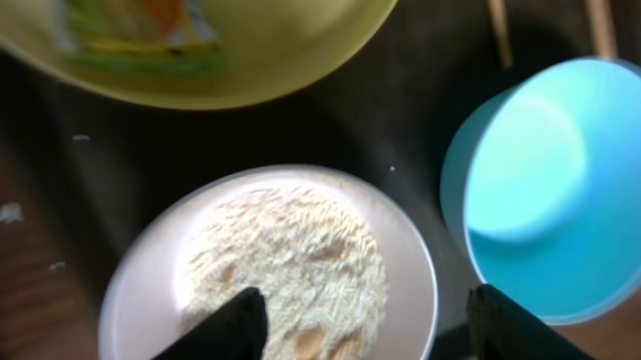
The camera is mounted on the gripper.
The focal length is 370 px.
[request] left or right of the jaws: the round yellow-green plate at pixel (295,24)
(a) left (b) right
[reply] a
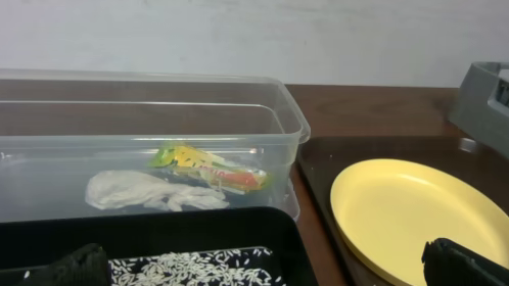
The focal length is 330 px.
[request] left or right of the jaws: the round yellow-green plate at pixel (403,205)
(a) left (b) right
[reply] b
